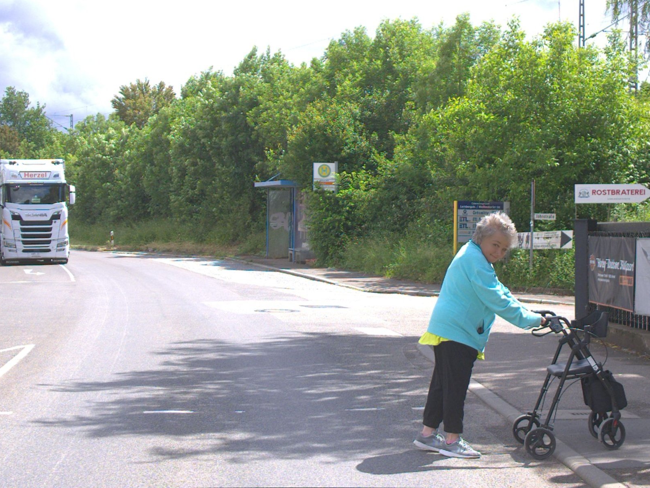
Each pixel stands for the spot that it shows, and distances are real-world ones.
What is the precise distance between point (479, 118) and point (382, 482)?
29.3 metres

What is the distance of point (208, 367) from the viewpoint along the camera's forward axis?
1428cm

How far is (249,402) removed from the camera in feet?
37.8

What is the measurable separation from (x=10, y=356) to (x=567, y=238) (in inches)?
826

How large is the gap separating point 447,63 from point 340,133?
15.7ft

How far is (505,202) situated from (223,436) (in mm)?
27013

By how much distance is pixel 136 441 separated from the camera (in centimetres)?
949

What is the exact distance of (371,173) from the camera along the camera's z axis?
45.6 meters

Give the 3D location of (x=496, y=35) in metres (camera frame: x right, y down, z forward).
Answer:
(5.05, -6.09, 41.01)

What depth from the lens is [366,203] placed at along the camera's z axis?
44944 mm

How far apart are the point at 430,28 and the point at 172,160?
96.7 feet

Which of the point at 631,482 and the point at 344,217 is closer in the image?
the point at 631,482

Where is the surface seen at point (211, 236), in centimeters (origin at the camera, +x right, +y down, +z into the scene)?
(-552, -35, 6767)

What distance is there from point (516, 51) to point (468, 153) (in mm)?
3867

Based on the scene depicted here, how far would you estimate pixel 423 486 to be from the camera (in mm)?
7908

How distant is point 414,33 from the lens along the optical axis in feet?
162

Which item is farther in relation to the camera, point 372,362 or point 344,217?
point 344,217

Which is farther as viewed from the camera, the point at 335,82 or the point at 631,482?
the point at 335,82

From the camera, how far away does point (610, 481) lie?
7.91 m

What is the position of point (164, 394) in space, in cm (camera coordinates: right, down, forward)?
(-140, 131, 1213)

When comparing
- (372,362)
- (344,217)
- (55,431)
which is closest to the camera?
(55,431)

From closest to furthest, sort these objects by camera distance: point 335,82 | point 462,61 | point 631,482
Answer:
1. point 631,482
2. point 462,61
3. point 335,82

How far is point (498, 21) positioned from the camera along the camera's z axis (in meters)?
41.0
